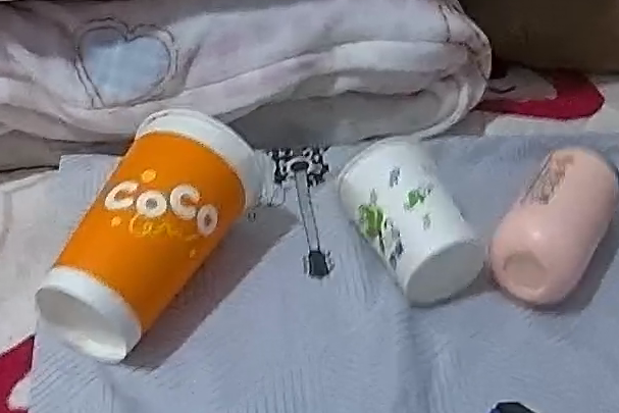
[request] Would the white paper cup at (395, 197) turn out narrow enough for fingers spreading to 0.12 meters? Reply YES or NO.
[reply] YES
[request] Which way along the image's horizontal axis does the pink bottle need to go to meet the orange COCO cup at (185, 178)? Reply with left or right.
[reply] left
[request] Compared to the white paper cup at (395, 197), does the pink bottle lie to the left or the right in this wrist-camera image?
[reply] right
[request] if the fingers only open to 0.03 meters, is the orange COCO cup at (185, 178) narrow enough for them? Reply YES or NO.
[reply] NO
